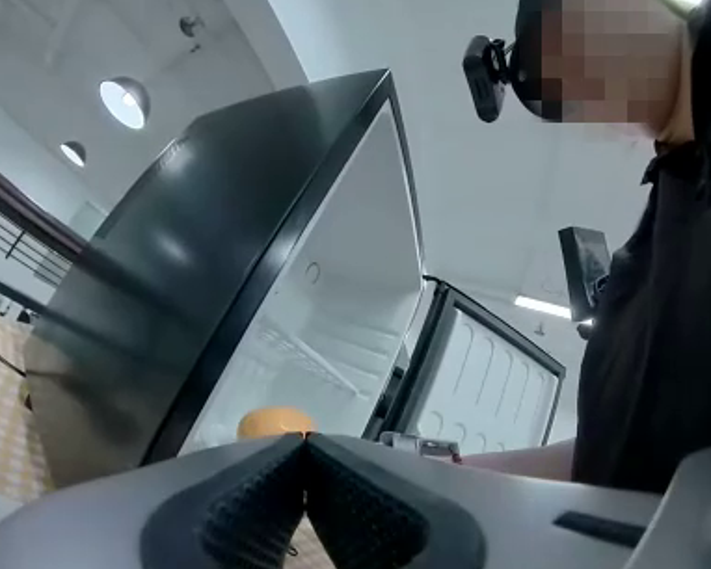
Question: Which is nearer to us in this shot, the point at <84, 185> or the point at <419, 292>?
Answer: The point at <419, 292>

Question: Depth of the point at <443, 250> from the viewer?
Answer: 429.3 cm

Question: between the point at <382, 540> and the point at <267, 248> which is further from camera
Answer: The point at <267, 248>

